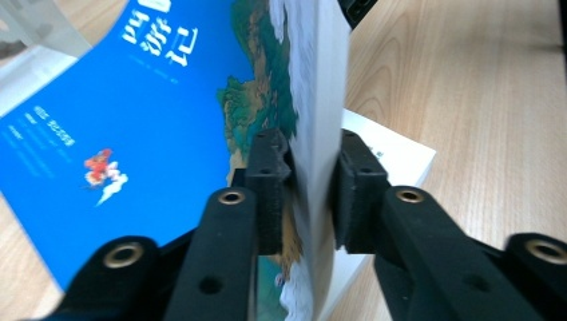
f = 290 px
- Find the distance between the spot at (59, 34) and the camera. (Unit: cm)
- 27.1 centimeters
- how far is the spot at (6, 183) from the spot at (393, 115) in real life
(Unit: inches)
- 9.6 inches
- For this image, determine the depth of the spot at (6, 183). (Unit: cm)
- 16.8 centimeters
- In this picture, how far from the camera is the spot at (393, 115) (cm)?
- 19.9 centimeters
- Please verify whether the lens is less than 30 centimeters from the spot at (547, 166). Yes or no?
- yes
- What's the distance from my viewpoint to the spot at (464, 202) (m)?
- 0.158 meters
